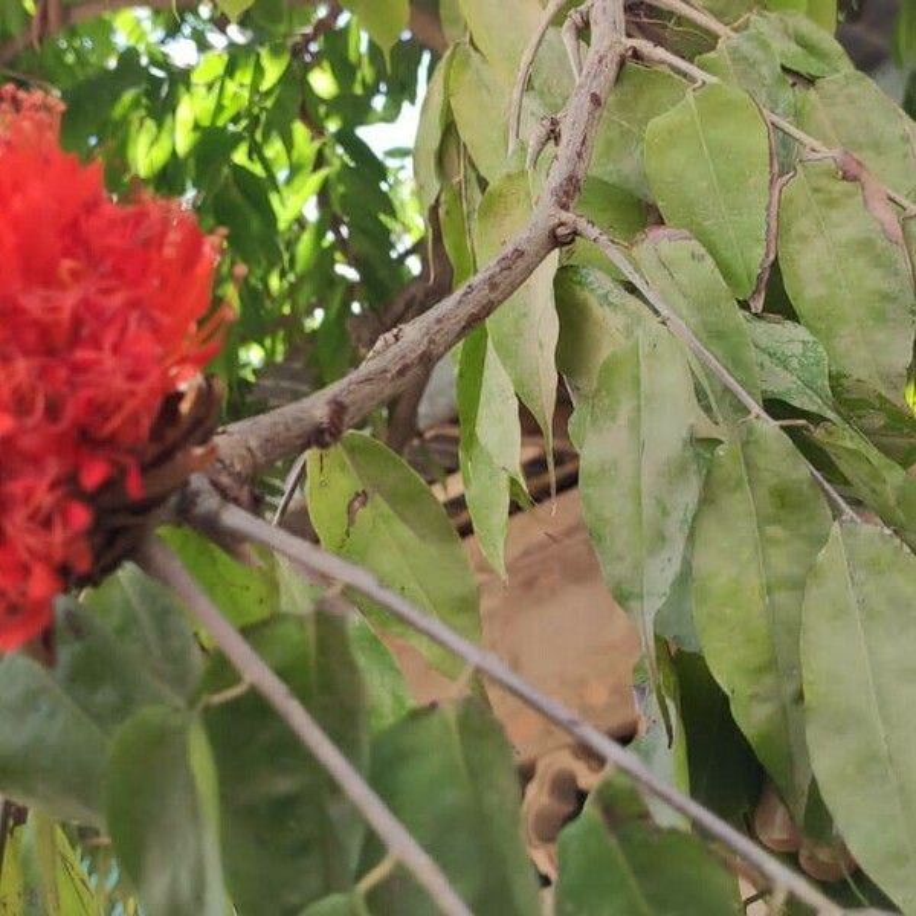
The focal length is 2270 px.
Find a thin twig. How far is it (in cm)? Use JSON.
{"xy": [696, 345], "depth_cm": 80.7}
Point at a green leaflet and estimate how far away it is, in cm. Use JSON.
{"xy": [761, 591], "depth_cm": 77.8}
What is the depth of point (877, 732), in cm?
73.2
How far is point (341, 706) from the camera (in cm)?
63.3
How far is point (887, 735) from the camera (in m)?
0.731
